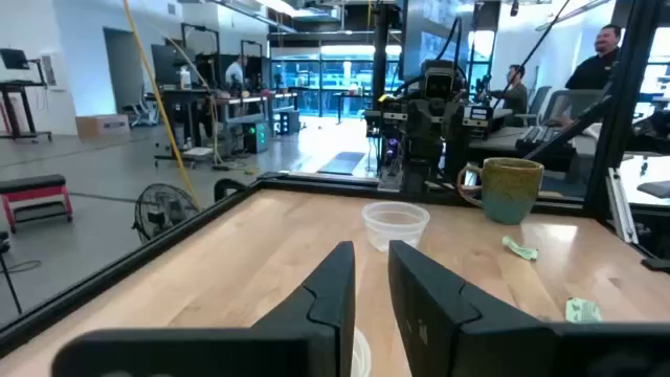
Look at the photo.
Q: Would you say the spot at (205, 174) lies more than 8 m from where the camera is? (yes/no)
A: No
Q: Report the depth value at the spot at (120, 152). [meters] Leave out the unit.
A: 5.49
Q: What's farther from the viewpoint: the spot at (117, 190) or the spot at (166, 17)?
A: spot at (166, 17)
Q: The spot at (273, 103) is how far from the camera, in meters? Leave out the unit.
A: 5.55
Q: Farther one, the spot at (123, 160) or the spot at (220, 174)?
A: spot at (123, 160)
